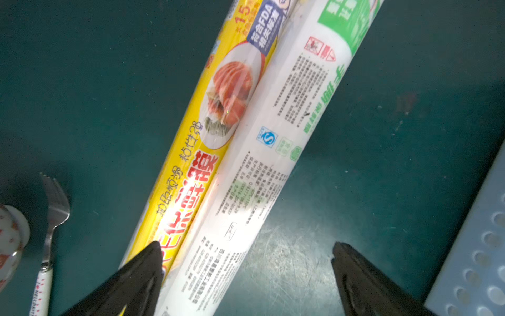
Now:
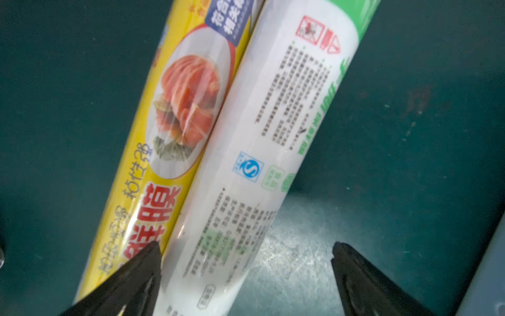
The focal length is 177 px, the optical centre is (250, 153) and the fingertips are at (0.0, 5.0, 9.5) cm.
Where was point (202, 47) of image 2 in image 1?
[243, 56]
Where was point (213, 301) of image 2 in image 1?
[236, 235]
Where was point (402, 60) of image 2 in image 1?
[392, 72]
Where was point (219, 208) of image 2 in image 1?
[244, 166]
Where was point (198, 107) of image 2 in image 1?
[236, 98]
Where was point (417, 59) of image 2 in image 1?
[405, 71]
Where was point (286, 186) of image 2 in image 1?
[294, 156]
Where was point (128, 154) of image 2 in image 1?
[185, 129]
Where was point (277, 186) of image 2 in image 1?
[287, 153]
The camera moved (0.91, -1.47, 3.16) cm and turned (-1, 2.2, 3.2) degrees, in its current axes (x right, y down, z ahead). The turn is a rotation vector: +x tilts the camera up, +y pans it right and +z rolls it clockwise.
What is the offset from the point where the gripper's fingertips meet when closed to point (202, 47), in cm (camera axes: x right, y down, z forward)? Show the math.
Match in image 1: (243, 56)
Lens distortion: small
With the camera's turn undone = (243, 56) rotated by (1, -2.2, -3.2) degrees = (231, 52)
Parallax in x = 231 - 202 = 29 px
Pixels from centre = 231 - 250 = -19 px
Depth = (focal length · move right - pixels from centre · move ahead) / parallax = (177 · 0.91 - (-19) · 3.16) / 29 = (161.07 - (-60.04)) / 29 = 221.11 / 29 = 7.6 cm
Right of the camera ≈ -2.0 cm
Down from the camera ≈ -4.3 cm
From the fingertips = (right, down, depth) - fingertips = (-2.0, -4.3, 7.6) - (0.0, 5.0, 9.5) = (-2.0, -9.3, -1.9) cm
Between the fingers? no
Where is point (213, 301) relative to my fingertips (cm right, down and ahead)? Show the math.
Match in image 1: (236, 235)
Lens distortion: small
With the camera's turn undone = (236, 235) rotated by (1, -2.2, -3.2) degrees = (234, 232)
Parallax in y = 232 - 301 = -69 px
Pixels from centre = 232 - 153 = 79 px
Depth = (focal length · move down - pixels from centre · move ahead) / parallax = (177 · (-1.47) - 79 · 3.16) / (-69) = (-260.19 - 249.64) / (-69) = -509.83 / (-69) = 7.4 cm
Right of the camera ≈ -1.5 cm
Down from the camera ≈ 5.8 cm
From the fingertips = (right, down, depth) - fingertips = (-1.5, 5.8, 7.4) - (0.0, 5.0, 9.5) = (-1.5, 0.8, -2.1) cm
Between the fingers? yes
